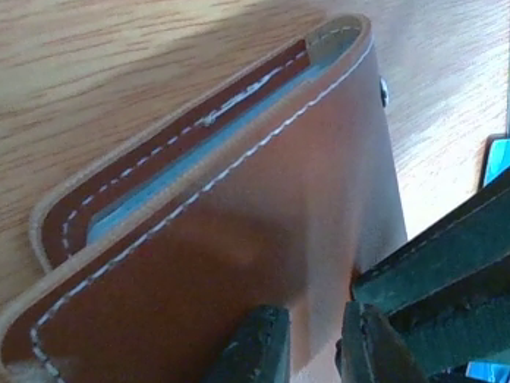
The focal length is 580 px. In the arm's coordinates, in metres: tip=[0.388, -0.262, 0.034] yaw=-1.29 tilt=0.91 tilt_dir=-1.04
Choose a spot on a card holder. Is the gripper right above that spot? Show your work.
Card holder: at (252, 198)
Going straight down, the gripper lands at: (279, 317)
Gap right in the picture ≈ -0.006 m
Gap up in the picture ≈ 0.025 m
Picture right, in the arm's axes = (cos(yaw), sin(yaw)) = (cos(-1.29), sin(-1.29)) = (0.277, -0.961)
Picture up, in the arm's axes = (-sin(yaw), cos(yaw)) = (0.961, 0.277)
Move = gap right × picture right + gap up × picture up = -0.006 × (0.277, -0.961) + 0.025 × (0.961, 0.277) = (0.022, 0.013) m
New position = tip + move = (0.388, -0.262) + (0.022, 0.013) = (0.410, -0.249) m
Distance to move = √(0.022² + 0.013²) = 0.026 m
Lined up (within 0.02 m)? 0.026 ≥ 0.02, so no
